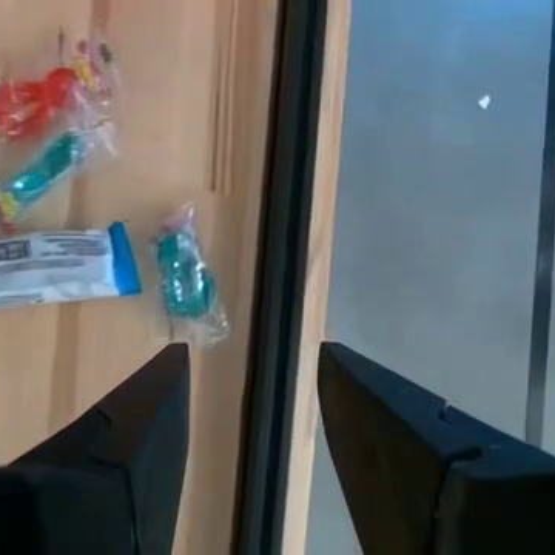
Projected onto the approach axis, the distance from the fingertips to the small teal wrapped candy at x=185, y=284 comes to 13cm.
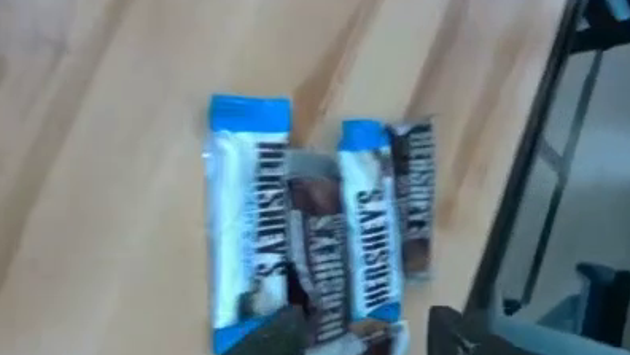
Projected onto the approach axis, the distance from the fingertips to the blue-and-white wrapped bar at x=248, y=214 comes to 9cm.
